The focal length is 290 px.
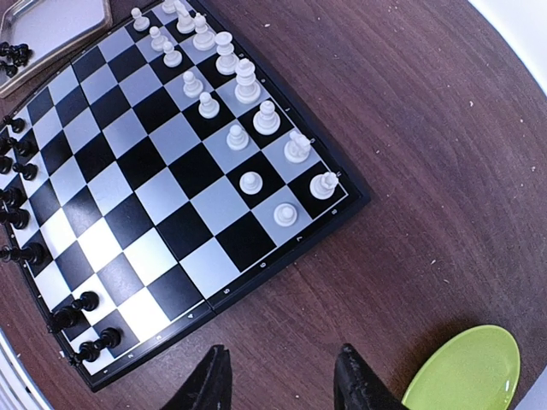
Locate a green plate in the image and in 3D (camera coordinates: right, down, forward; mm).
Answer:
(466, 371), at (181, 163, 206)

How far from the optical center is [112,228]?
0.194 metres

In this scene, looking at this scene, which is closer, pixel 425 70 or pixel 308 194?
pixel 308 194

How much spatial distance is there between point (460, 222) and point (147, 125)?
0.921 feet

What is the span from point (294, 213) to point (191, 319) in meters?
0.106

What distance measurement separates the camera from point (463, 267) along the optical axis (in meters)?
0.224

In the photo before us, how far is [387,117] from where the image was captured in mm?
238

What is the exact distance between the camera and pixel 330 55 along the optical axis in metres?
0.243

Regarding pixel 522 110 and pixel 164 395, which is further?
pixel 522 110

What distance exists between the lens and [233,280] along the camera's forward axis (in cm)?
19.6

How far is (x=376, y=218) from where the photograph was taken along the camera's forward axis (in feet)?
0.737

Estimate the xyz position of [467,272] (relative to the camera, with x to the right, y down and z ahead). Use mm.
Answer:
(175, 65, 223)

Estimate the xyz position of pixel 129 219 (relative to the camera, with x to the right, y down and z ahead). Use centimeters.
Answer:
(-11.0, 1.2, 19.6)

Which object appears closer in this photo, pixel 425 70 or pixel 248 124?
pixel 248 124

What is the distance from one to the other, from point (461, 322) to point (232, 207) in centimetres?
22.9

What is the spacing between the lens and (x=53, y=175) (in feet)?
0.642

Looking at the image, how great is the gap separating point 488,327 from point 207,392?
25.8cm

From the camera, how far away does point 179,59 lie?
0.212m
